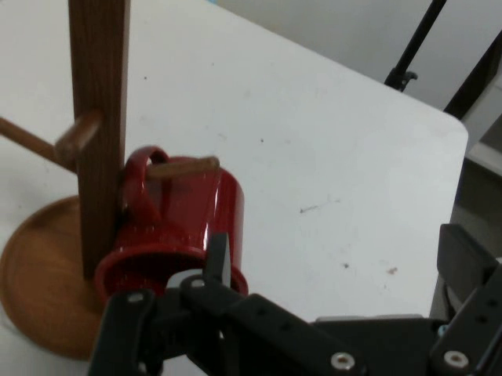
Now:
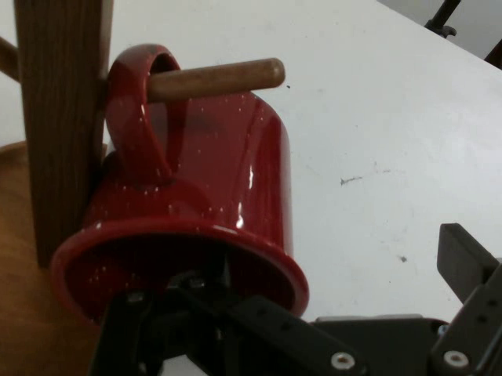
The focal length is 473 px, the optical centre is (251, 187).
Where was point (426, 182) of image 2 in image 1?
[369, 207]
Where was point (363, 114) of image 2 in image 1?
[321, 156]
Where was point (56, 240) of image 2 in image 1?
[96, 261]
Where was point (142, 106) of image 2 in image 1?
[142, 184]
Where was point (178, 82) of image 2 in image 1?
[162, 170]
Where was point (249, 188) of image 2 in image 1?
[207, 225]
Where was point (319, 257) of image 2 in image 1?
[281, 267]
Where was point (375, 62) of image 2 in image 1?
[333, 113]
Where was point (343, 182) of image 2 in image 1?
[302, 211]
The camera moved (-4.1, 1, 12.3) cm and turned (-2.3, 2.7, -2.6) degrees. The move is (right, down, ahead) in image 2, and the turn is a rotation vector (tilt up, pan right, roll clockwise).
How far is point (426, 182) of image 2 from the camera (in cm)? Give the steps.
Same point in image 1: (369, 207)
Lens distortion: small
Without the rotation = (369, 207) rotated by (2.3, -2.7, 2.6) degrees = (345, 193)
Shift in x = 345 - 426 = -81 px
Pixels from centre = 345 - 251 = 94 px
Depth = (focal length × move right - pixels from centre × move ahead) / shift = (473 × (-4.1) - 94 × 12.3) / (-81) = (-1939.3 - 1156.2) / (-81) = -3095.5 / (-81) = 38.2 cm
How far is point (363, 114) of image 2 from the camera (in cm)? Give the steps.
Same point in image 1: (321, 156)
Lens distortion: small
Without the rotation = (321, 156) rotated by (2.3, -2.7, 2.6) degrees = (300, 140)
Shift in x = 300 - 363 = -63 px
Pixels from centre = 300 - 251 = 49 px
Depth = (focal length × move right - pixels from centre × move ahead) / shift = (473 × (-4.1) - 49 × 12.3) / (-63) = (-1939.3 - 602.7) / (-63) = -2542 / (-63) = 40.3 cm
